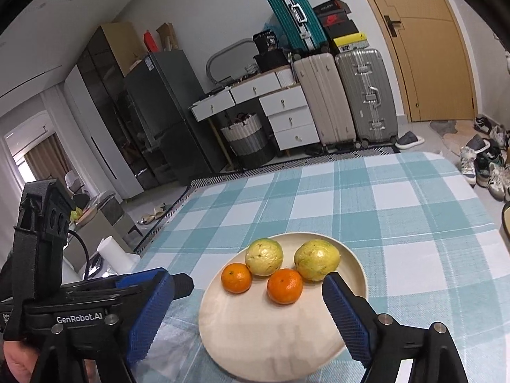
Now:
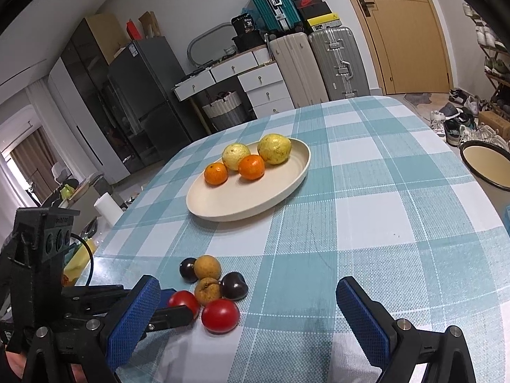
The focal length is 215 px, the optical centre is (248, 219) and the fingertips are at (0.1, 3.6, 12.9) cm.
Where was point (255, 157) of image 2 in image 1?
[292, 274]
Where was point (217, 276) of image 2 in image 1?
out of view
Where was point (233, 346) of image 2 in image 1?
out of view
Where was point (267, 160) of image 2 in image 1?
[307, 277]
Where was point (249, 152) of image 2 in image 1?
[282, 258]
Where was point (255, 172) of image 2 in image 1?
[290, 299]
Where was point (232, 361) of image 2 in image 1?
out of view
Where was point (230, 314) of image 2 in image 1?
out of view
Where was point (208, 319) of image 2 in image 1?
out of view
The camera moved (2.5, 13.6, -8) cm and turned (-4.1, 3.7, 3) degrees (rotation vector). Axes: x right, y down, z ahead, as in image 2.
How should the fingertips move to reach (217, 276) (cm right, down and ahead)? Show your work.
Match in image 1: out of view, so can't triangulate
Estimated depth ≈ 20.3 cm
Right of the camera ≈ -3.0 cm
Down from the camera ≈ 5.6 cm
From the fingertips = (right, down, depth) − fingertips = (-3.0, 5.6, 20.3) − (0.1, 3.6, 12.9) = (-3.1, 2.0, 7.4) cm
Would the fingertips close on that exact spot? no
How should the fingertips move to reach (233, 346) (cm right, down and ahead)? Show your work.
Match in image 1: out of view, so can't triangulate
Estimated depth ≈ 15.3 cm
Right of the camera ≈ -1.2 cm
Down from the camera ≈ 10.3 cm
From the fingertips = (right, down, depth) − fingertips = (-1.2, 10.3, 15.3) − (0.1, 3.6, 12.9) = (-1.3, 6.7, 2.4) cm
Would the fingertips close on that exact spot? no
